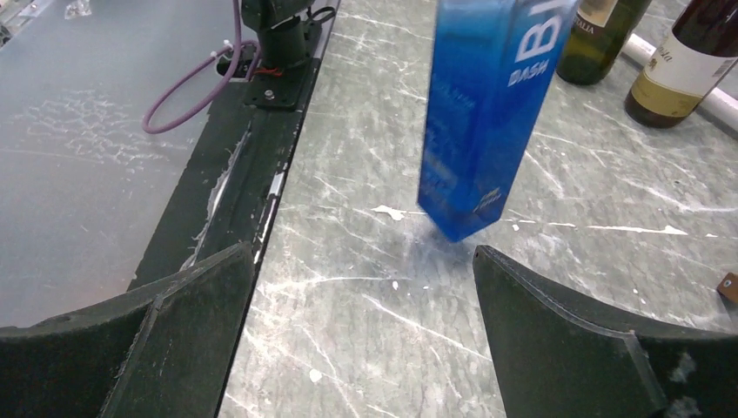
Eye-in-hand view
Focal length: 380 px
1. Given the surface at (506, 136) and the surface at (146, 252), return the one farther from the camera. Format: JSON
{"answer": "surface at (146, 252)"}
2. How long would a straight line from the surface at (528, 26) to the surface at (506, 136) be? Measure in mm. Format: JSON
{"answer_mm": 76}
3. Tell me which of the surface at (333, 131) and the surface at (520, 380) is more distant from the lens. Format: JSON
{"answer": "surface at (333, 131)"}
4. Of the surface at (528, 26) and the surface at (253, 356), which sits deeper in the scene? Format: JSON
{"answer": "surface at (253, 356)"}
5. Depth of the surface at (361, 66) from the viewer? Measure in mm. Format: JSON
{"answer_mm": 549}
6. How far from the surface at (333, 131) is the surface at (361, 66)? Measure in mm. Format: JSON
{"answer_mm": 136}
